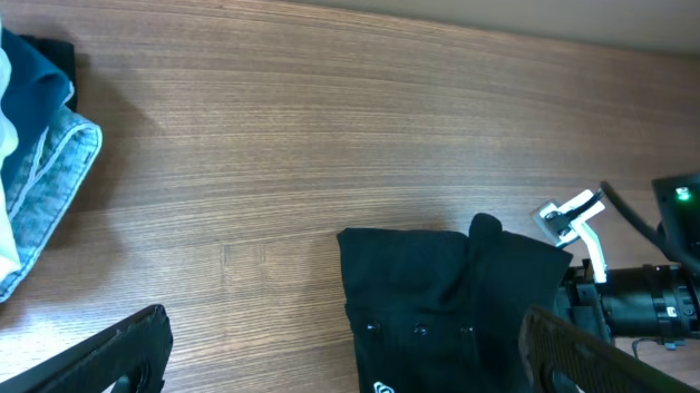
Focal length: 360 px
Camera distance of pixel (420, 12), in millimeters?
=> The estimated depth of pixel (420, 12) from the camera is 475 millimeters.
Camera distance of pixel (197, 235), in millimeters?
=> Pixel (197, 235) appears at a camera distance of 334 millimeters.
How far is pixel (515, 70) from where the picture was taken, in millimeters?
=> Pixel (515, 70) sits 514 millimeters from the camera.
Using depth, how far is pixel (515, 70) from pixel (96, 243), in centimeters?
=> A straight line from pixel (515, 70) to pixel (96, 243) would be 54.5 centimeters long.
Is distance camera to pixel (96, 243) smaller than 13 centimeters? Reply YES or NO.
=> NO
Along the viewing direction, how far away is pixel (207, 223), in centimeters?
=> Along the camera's viewing axis, pixel (207, 223) is 33.9 centimeters out.
